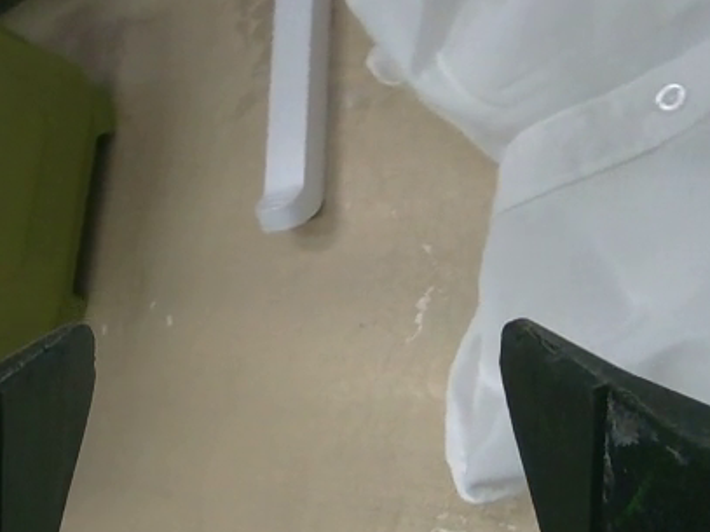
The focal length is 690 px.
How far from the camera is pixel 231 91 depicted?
451 millimetres

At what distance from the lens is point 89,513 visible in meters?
0.462

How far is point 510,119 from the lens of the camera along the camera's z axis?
0.982 ft

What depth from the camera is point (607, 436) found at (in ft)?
0.332

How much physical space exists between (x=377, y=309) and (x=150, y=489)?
201 mm

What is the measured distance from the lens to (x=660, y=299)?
0.873 feet

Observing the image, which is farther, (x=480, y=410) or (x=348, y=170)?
(x=348, y=170)

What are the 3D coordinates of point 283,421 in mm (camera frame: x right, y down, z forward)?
(-40, 86, 378)

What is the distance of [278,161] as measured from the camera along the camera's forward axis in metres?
0.387

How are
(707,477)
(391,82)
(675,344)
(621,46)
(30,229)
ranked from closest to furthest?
(707,477) < (675,344) < (621,46) < (391,82) < (30,229)

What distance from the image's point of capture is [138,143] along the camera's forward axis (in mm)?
499

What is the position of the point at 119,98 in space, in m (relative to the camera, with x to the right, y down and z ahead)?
(-0.186, -0.132, 0.525)

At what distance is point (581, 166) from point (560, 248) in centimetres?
3.5

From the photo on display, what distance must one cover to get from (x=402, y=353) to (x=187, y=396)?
0.157m

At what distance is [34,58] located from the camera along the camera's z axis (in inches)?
18.12

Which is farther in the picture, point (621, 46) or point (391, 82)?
point (391, 82)

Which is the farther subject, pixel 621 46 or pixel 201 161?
pixel 201 161

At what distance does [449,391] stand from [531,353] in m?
0.177

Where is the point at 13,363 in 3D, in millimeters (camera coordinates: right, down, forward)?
(-57, 16, 110)

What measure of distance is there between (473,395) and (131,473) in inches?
10.11

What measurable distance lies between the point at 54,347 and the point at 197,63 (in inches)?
15.44

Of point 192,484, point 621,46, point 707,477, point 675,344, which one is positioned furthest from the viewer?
point 192,484

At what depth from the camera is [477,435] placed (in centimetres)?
28.9
